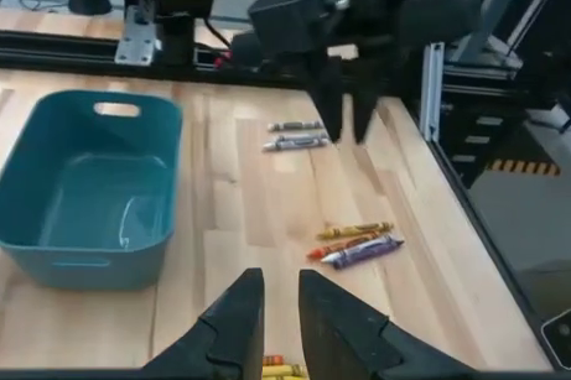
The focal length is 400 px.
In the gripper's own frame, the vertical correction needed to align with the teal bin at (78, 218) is 0.08 metres down.
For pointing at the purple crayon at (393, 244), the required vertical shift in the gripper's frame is down.
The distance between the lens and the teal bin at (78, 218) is 0.40 metres.
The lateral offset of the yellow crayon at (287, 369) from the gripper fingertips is 0.02 metres right.
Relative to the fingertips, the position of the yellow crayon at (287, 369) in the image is lower.
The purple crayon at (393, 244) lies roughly 0.36 metres from the fingertips.
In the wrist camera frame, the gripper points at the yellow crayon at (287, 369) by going down.
